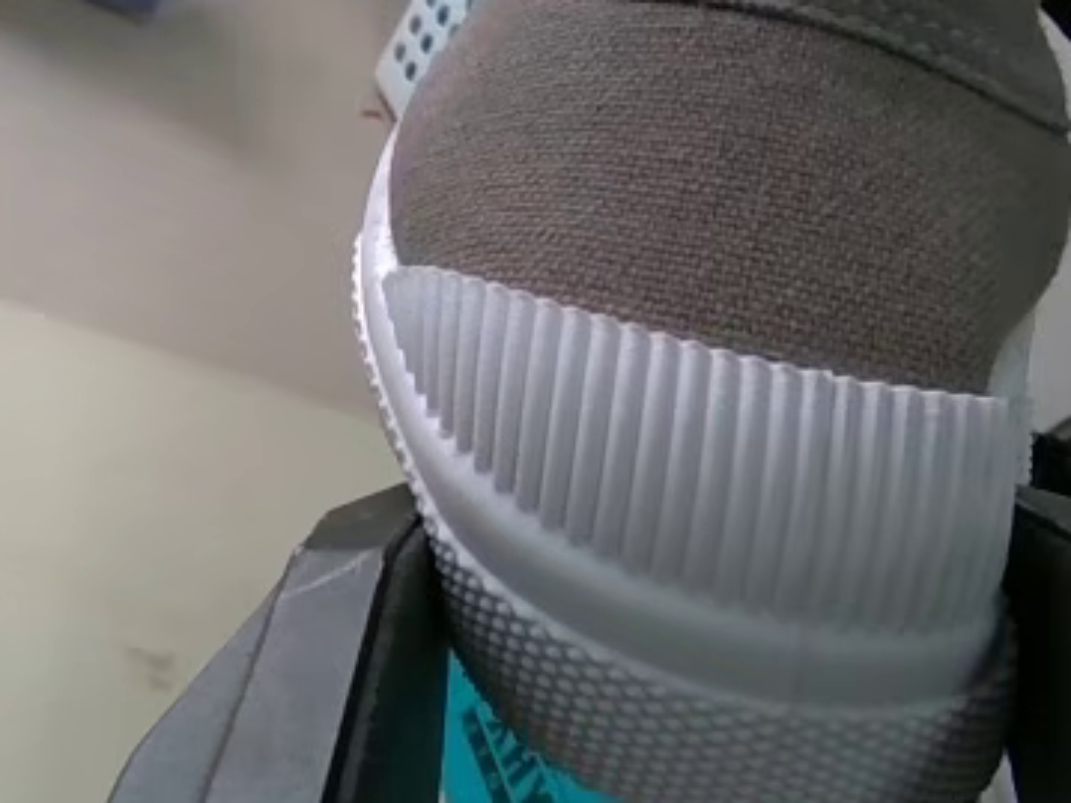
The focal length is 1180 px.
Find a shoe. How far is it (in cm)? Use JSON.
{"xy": [714, 234], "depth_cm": 7.4}
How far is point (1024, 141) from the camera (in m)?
0.080
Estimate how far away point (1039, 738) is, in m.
0.084
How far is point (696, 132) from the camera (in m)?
0.075
